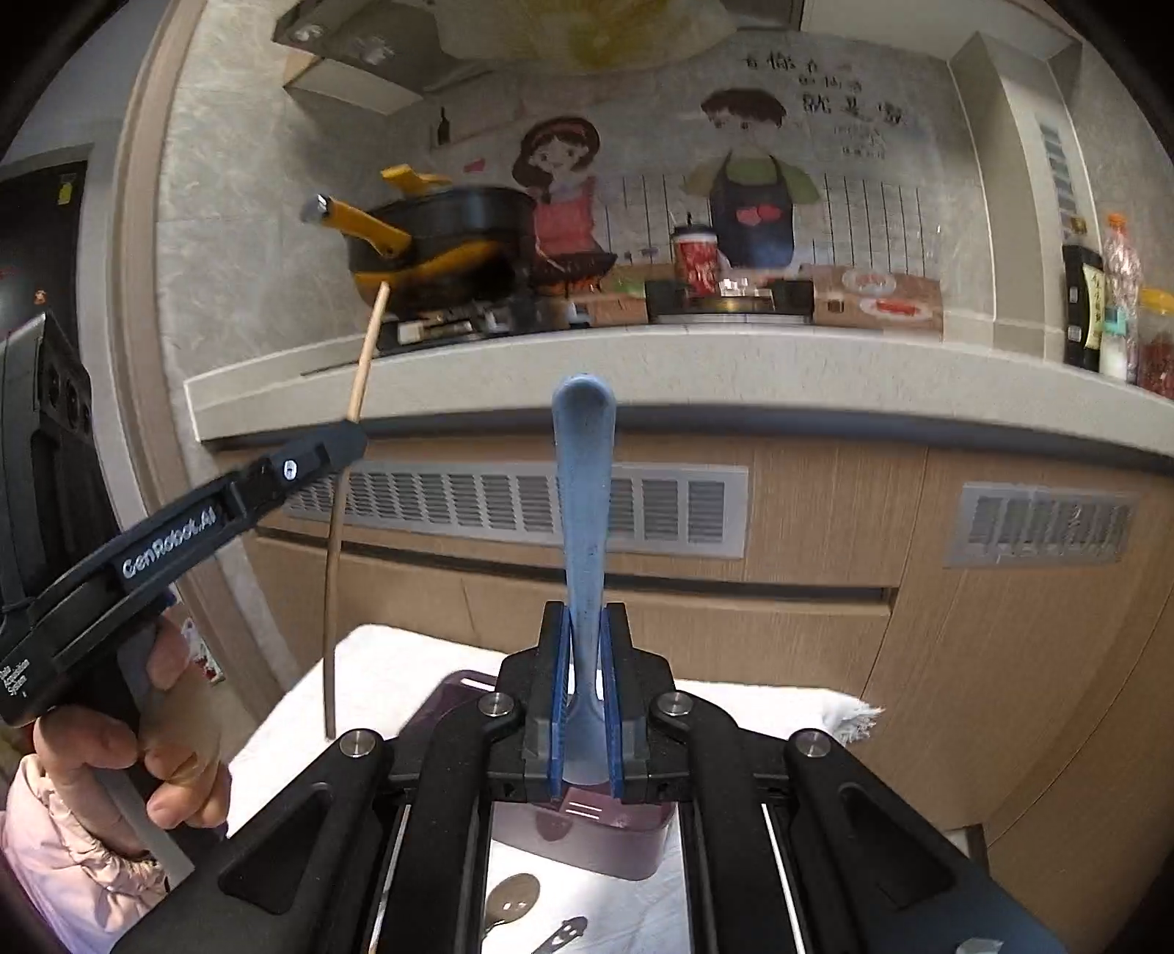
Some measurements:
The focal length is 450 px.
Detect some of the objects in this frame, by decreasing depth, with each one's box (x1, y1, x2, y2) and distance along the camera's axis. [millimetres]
gas stove: [377, 291, 542, 355]; 701 mm
red can: [671, 225, 720, 297]; 691 mm
purple plastic basket: [400, 670, 675, 881]; 209 mm

